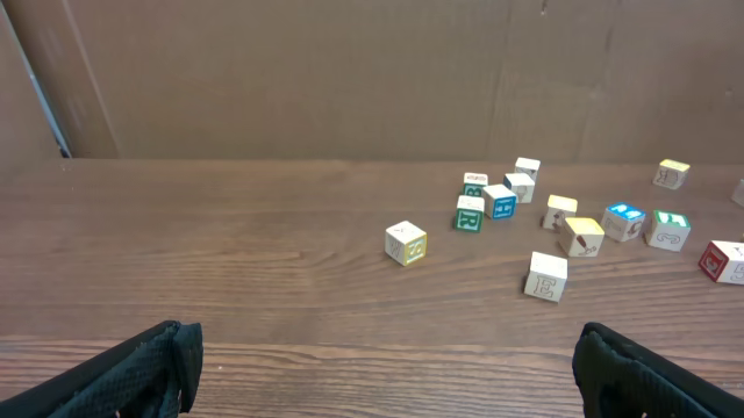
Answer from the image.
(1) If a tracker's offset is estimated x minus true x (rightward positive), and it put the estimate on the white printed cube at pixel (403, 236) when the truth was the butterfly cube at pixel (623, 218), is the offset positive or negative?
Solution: Negative
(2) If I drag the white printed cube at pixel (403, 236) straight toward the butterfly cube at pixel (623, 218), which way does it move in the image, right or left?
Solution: Right
